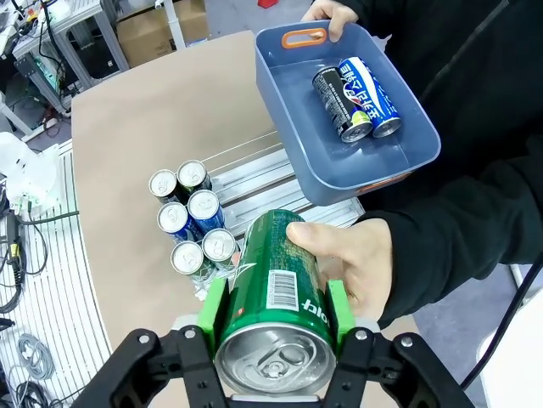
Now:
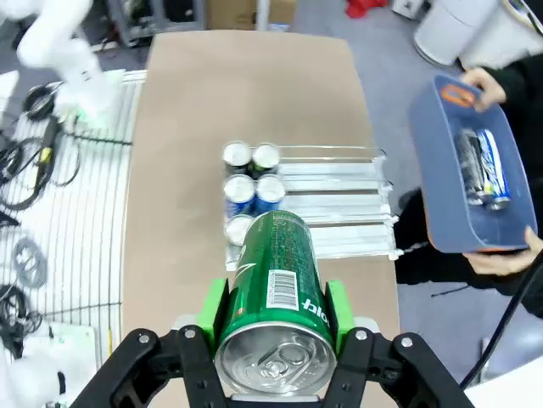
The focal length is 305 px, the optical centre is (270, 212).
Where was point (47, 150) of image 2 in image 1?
[14, 245]
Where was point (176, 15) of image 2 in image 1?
[100, 70]
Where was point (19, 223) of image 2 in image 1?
[13, 322]
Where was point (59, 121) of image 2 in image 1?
[16, 214]
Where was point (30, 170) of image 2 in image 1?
[7, 269]
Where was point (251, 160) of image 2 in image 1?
[177, 184]
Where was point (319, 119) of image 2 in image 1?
[244, 116]
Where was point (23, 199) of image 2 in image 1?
[9, 298]
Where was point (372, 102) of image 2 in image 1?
hidden
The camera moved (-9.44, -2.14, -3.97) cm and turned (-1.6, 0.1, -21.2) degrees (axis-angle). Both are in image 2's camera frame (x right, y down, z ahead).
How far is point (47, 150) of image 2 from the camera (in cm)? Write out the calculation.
Match in image 1: (14, 245)
Lens distortion: too large to triangulate
Depth ≈ 72.5 cm
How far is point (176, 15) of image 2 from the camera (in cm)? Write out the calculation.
Match in image 1: (100, 70)
Lens distortion: too large to triangulate
Depth ≈ 164.7 cm
